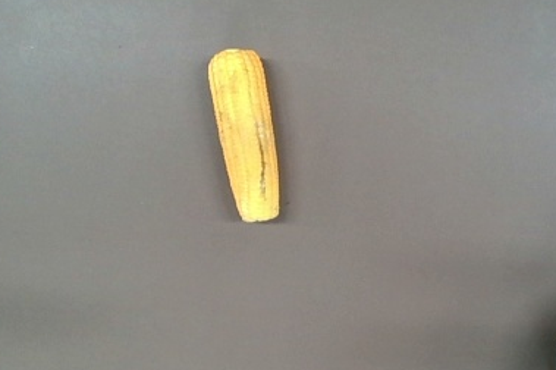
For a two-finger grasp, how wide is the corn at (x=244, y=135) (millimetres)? Approx. 48 millimetres.
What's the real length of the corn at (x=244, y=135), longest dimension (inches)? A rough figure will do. Approx. 6 inches.
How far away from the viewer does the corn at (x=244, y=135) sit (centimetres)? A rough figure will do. Approx. 50 centimetres.
